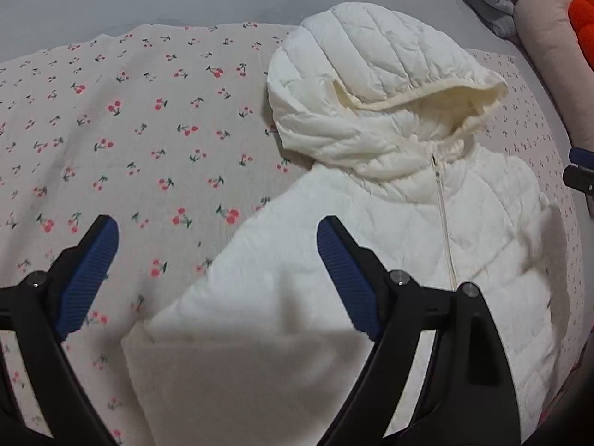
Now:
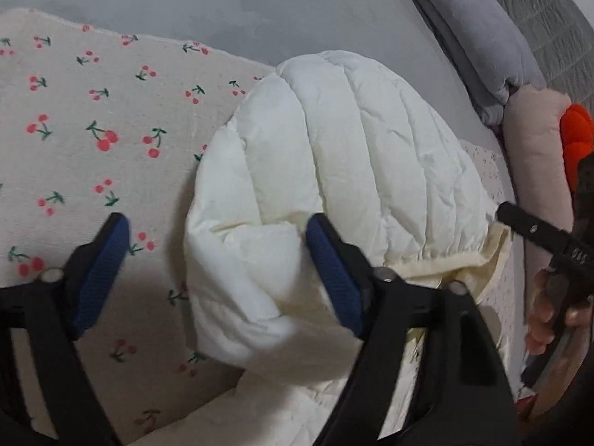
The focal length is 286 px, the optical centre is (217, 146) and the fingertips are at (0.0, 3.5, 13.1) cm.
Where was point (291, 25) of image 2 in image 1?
out of view
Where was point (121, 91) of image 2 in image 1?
[217, 52]
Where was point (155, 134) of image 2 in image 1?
[241, 67]
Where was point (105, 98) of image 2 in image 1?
[210, 57]
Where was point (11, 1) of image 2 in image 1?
[132, 23]
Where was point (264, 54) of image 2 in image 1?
[290, 20]
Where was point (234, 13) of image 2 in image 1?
[264, 1]
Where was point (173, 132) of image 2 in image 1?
[250, 64]
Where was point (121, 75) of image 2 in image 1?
[214, 45]
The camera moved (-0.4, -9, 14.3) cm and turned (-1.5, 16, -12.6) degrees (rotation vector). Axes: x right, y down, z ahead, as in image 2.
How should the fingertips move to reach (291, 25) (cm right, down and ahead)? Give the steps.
Match in image 1: out of view, so can't triangulate
Estimated depth ≈ 28.3 cm
Right of the camera ≈ 8.0 cm
Down from the camera ≈ -13.0 cm
Offset = (right, down, depth) − fingertips = (8.0, -13.0, 28.3) − (0.0, 3.5, 13.1) = (8.0, -16.5, 15.2) cm
Between the fingers? no
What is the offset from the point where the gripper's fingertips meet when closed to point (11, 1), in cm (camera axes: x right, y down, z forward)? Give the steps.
Match in image 1: (132, 23)
Lens distortion: too large to triangulate
Estimated depth ≈ 17.0 cm
Right of the camera ≈ -17.4 cm
Down from the camera ≈ -12.1 cm
Offset = (right, down, depth) − fingertips = (-17.4, -12.1, 17.0) − (0.0, 3.5, 13.1) = (-17.4, -15.6, 3.9) cm
Between the fingers? no
